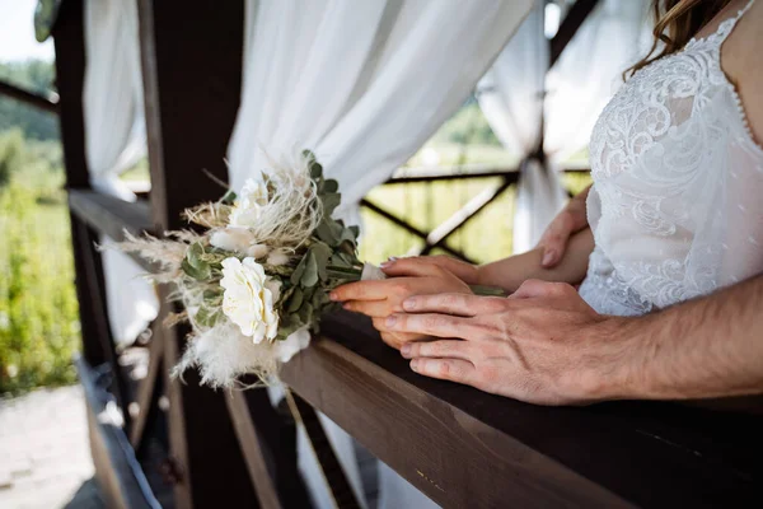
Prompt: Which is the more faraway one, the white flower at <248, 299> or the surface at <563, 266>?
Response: surface at <563, 266>

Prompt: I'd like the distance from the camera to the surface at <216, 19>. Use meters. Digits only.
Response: 1.185

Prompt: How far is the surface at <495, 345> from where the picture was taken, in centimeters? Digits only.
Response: 73.7

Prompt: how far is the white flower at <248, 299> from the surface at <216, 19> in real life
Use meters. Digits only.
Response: 0.526

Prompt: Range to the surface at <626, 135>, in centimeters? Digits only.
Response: 77.1

